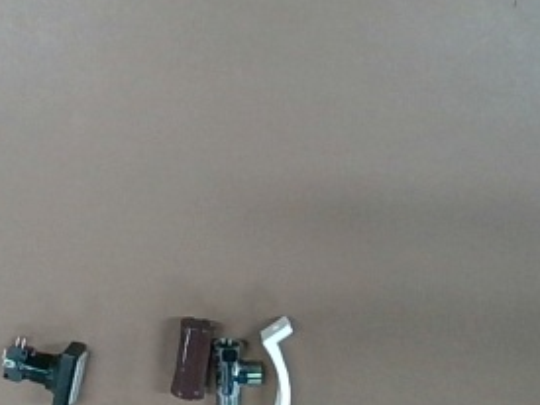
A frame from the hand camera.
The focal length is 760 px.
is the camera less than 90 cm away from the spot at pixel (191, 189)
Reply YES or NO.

YES

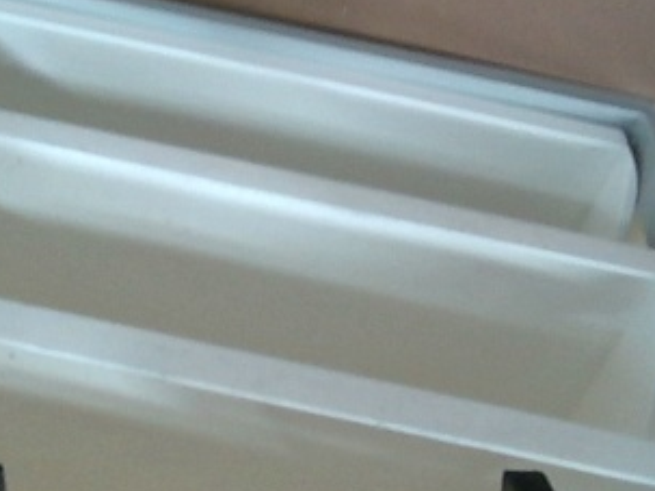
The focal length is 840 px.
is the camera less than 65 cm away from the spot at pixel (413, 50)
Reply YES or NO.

YES

